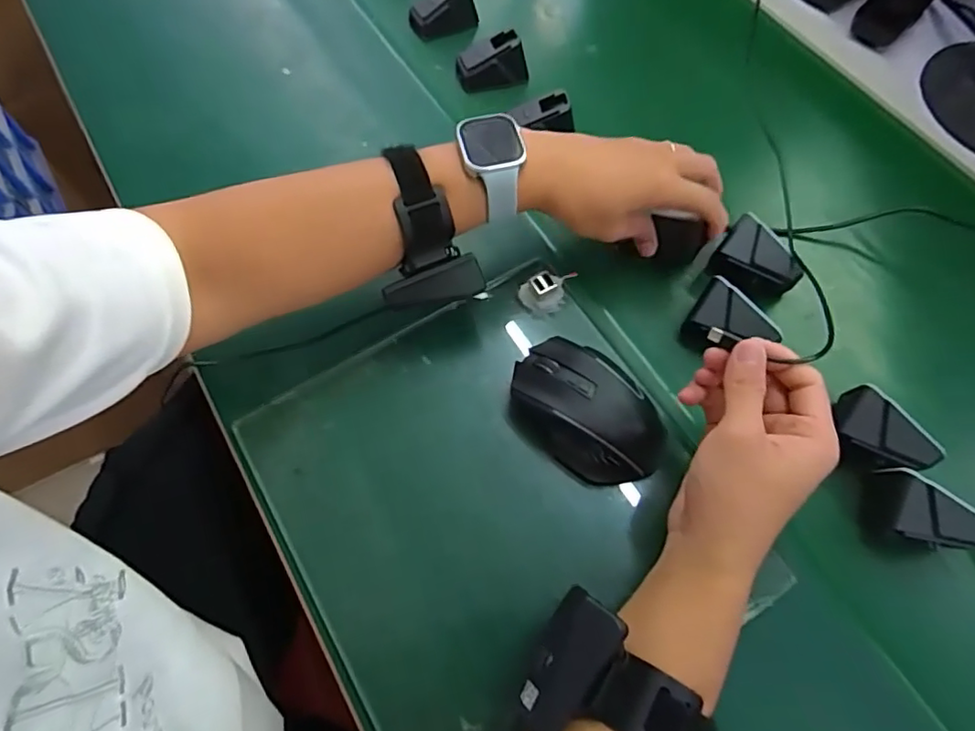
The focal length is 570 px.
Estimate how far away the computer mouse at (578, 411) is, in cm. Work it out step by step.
Edge pixels: (529, 349), (649, 476)
Actual size ≈ 12.3 cm
Size in pixels = √((649 - 529)² + (476 - 349)²) = 175 px
Distance = focal length × actual size / size in pixels = 570 × 12.3 / 175 = 40.1 cm
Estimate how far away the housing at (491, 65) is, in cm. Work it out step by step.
Edge pixels: (456, 71), (524, 54)
Actual size ≈ 7.0 cm
Size in pixels = √((524 - 456)² + (71 - 54)²) = 70 px
Distance = focal length × actual size / size in pixels = 570 × 7.0 / 70 = 57.0 cm
